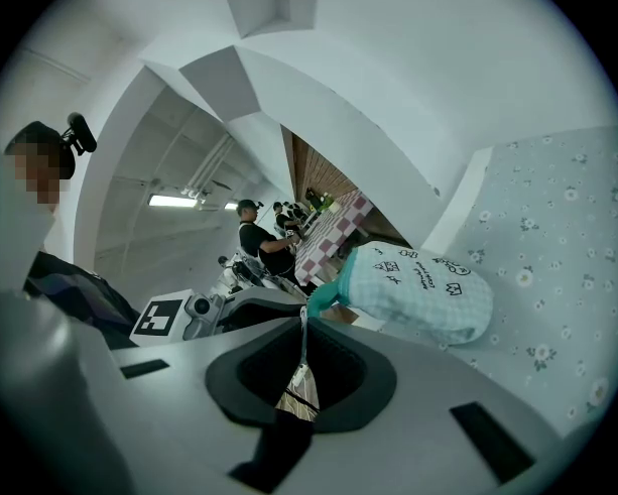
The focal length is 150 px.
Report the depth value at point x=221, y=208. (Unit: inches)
Looks like 156.0 in.
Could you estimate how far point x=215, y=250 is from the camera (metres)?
The camera is 4.725 m from point x=215, y=250.
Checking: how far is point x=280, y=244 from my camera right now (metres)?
The camera is 1.518 m from point x=280, y=244.
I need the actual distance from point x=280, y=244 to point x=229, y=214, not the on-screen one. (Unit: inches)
The distance is about 171.6 in.
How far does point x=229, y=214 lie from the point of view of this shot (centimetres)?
Around 489.2 cm.
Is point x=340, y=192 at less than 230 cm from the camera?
Yes.
